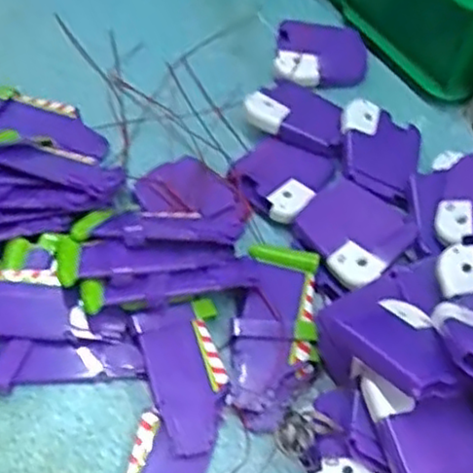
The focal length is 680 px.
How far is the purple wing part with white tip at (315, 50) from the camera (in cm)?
45.4
